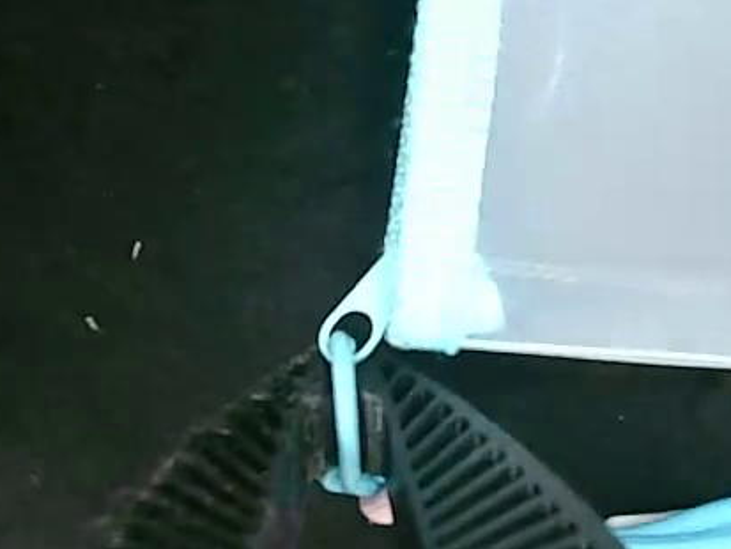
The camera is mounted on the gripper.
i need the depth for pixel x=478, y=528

Somewhere near 9.5 centimeters.

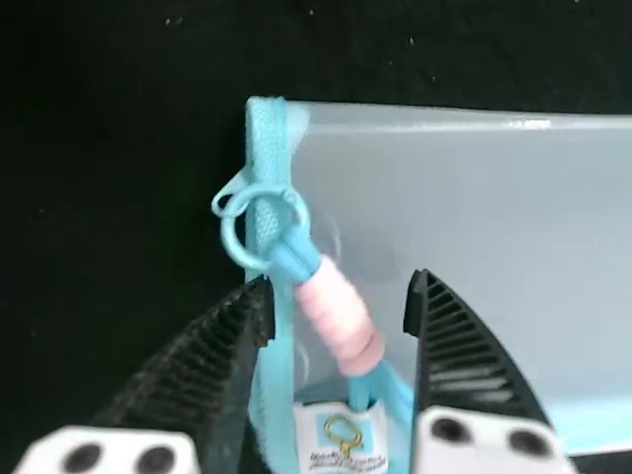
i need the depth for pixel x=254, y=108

Somewhere near 14.3 centimeters.

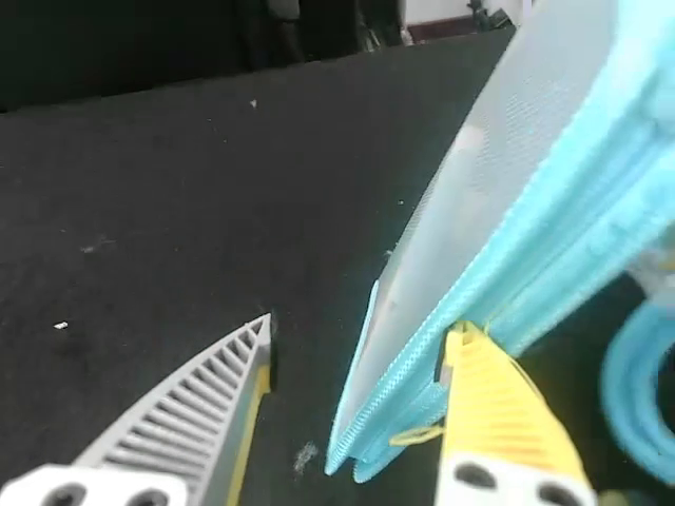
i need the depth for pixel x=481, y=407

Somewhere near 9.4 centimeters.

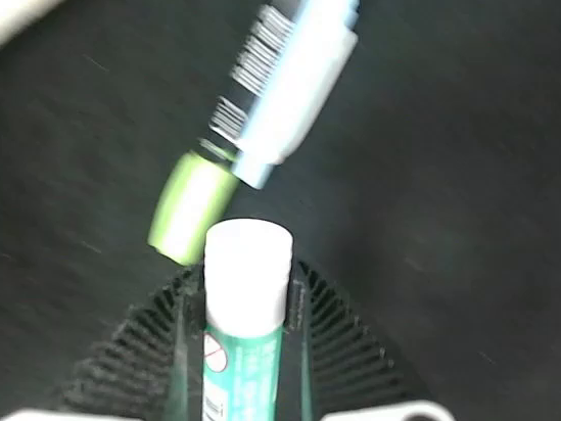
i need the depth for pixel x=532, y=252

Somewhere near 17.9 centimeters.

